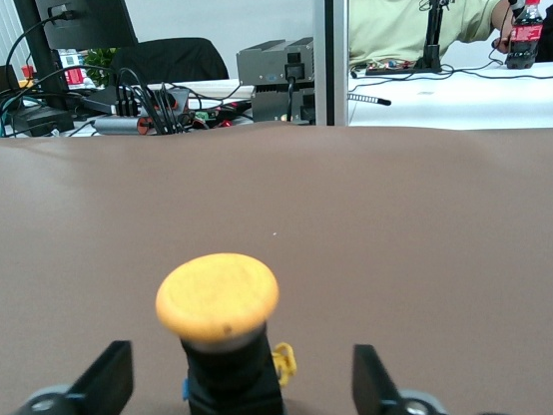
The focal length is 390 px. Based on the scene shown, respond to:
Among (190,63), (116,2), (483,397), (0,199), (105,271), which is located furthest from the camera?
(190,63)

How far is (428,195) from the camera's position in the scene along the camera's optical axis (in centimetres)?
34.2

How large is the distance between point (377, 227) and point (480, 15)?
1230mm

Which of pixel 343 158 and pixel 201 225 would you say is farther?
pixel 343 158

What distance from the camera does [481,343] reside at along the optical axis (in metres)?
0.186

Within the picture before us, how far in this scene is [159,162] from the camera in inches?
19.27

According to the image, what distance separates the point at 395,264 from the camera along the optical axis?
25.0 centimetres

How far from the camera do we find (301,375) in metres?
0.176

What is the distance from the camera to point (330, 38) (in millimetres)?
461

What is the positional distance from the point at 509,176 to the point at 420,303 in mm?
219

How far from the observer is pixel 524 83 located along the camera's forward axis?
2.638ft

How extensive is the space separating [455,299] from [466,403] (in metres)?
0.069

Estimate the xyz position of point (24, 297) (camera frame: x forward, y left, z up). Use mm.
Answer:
(249, 167, -60)

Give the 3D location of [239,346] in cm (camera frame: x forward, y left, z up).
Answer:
(11.3, 1.1, -4.1)

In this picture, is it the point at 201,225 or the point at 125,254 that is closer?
the point at 125,254

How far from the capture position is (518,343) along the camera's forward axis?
184mm

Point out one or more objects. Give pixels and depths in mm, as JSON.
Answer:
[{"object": "button", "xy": [218, 295], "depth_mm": 113}]

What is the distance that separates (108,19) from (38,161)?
0.394 m
